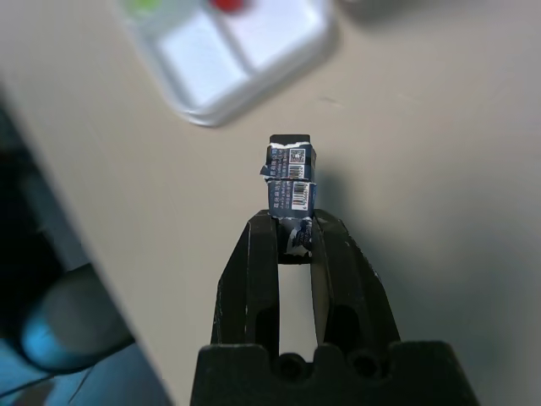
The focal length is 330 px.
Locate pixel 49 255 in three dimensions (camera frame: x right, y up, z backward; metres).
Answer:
(-0.237, -0.058, -0.362)

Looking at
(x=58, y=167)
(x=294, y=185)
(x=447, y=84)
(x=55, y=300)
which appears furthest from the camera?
(x=55, y=300)

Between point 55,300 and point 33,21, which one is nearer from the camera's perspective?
point 33,21

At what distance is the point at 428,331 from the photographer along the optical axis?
0.140 meters

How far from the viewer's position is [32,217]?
372 millimetres

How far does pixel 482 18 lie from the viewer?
0.145 meters

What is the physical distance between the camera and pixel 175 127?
171mm

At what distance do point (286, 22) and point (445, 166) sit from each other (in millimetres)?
101

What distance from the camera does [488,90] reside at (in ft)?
0.468

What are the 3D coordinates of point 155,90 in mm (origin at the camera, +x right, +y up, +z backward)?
(-59, 60, -176)

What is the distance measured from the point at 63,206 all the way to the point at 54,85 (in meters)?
0.070

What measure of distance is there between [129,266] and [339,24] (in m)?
0.158

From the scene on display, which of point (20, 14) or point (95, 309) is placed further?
point (95, 309)

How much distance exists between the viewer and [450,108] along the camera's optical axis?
14.5cm

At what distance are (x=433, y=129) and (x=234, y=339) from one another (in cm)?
12.6

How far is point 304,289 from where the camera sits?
0.496 ft

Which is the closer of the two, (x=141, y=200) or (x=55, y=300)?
(x=141, y=200)

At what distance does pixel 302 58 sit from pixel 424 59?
0.056 meters

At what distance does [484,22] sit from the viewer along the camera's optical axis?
0.476ft

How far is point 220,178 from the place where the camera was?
16.4 centimetres

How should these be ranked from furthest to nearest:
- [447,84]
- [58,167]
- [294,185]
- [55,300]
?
[55,300], [58,167], [447,84], [294,185]

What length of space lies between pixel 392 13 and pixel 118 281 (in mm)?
187

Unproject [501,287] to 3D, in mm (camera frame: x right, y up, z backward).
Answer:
(97, -35, -135)
